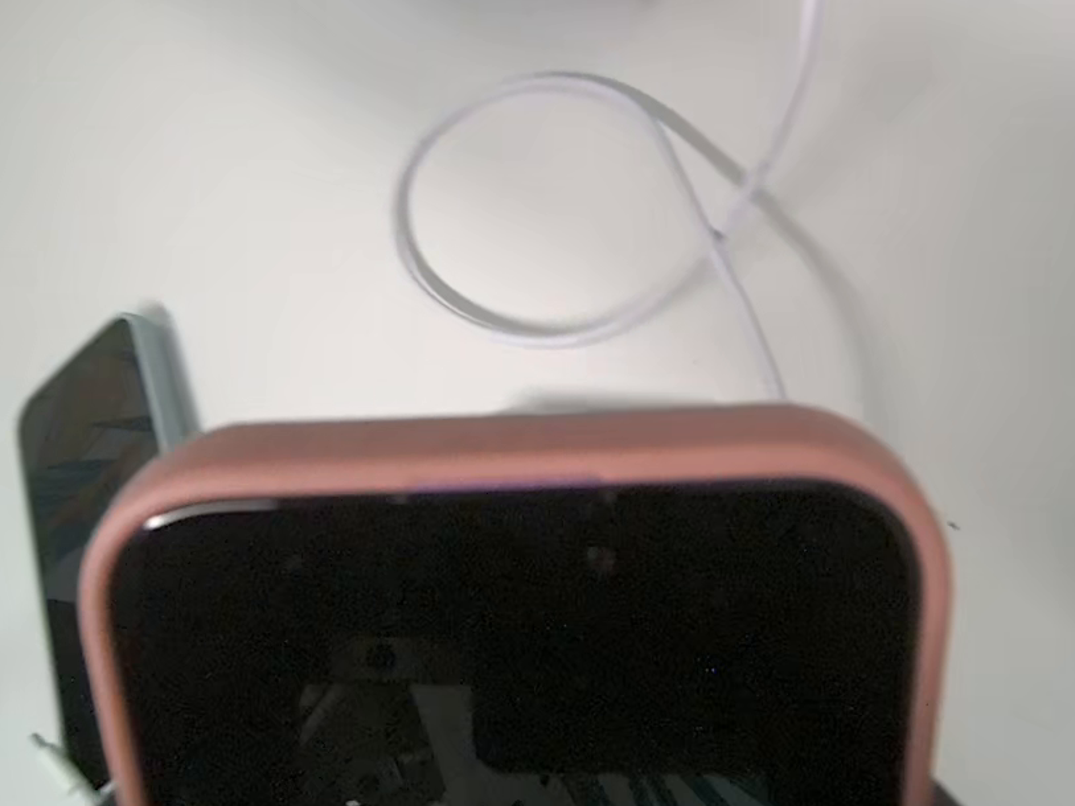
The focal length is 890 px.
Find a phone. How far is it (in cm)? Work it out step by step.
Pixel: (522, 679)
Opposite edges: (111, 762), (928, 762)
Size in pixels = 928 − 111 = 817 px
Physical size ≈ 7.1 cm
Depth = focal length × physical size / size in pixels = 890 × 7.1 / 817 = 7.7 cm
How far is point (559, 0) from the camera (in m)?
0.30
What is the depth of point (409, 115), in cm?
32.0
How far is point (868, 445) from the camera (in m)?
0.07
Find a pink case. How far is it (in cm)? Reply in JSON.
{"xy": [690, 443], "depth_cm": 7.2}
